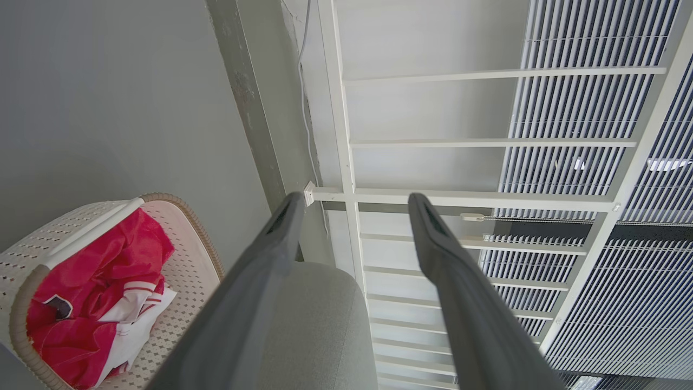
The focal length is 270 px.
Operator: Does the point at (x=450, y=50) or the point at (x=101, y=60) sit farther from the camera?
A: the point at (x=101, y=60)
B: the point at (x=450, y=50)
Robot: B
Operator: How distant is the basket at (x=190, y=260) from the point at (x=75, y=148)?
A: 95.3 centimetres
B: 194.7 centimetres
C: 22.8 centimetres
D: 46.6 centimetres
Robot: C
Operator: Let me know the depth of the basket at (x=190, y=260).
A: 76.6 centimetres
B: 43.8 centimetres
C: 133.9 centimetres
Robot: B
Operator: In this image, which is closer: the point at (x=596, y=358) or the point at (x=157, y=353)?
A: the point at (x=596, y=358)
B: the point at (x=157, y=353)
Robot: B
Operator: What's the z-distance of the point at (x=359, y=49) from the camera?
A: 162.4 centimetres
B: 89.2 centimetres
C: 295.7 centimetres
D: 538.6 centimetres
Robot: B
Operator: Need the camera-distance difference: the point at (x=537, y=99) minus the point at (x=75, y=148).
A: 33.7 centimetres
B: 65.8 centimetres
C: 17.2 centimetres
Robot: A
